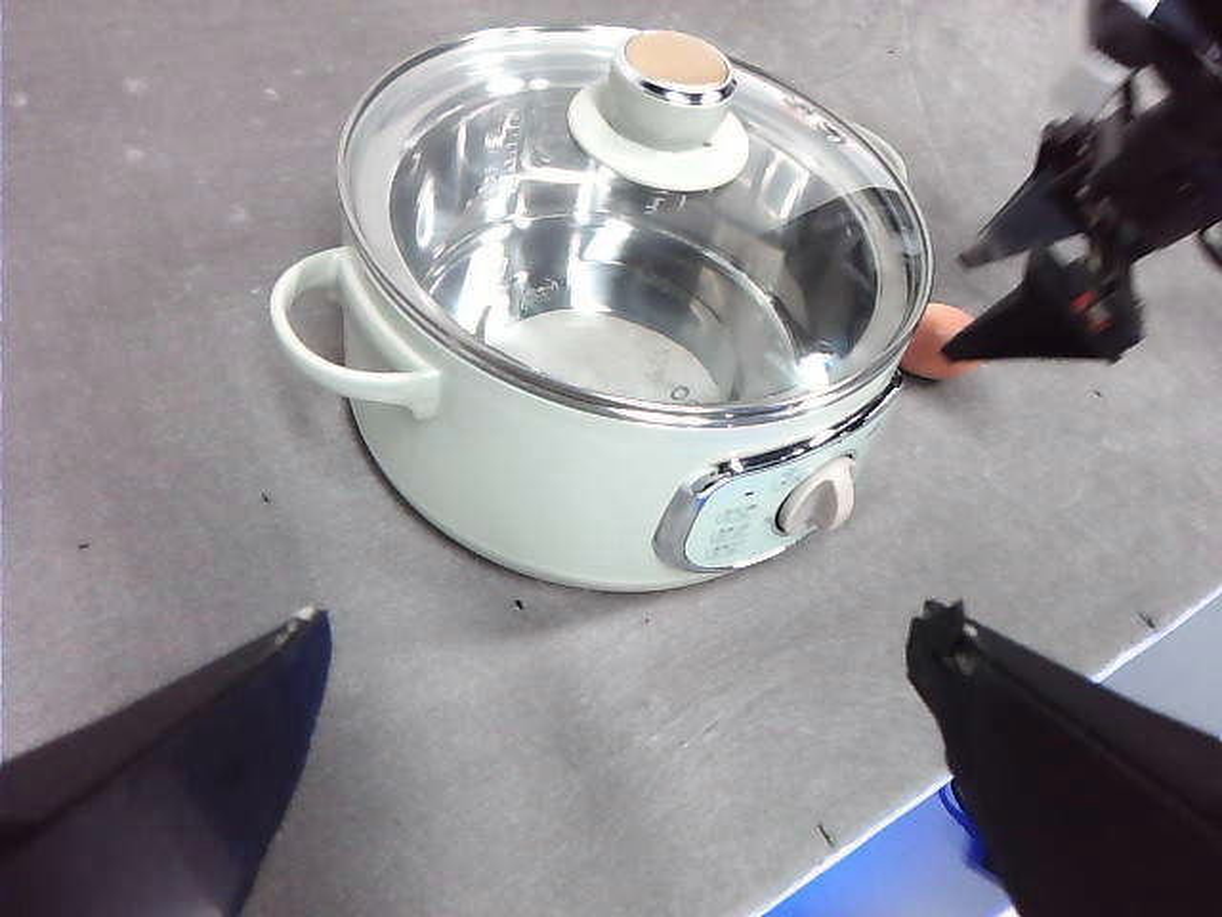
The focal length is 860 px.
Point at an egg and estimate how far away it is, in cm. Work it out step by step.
Pixel: (936, 344)
Edge pixels: (933, 380), (957, 308)
Size in pixels = sqrt((957 - 933)**2 + (380 - 308)**2) = 76 px
True size ~ 4.4 cm
Distance = focal length * true size / size in pixels = 860 * 4.4 / 76 = 49.8 cm
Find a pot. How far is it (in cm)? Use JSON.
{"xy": [611, 325], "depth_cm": 47.9}
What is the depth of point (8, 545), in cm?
36.0
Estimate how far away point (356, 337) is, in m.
0.332
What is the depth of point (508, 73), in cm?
38.7
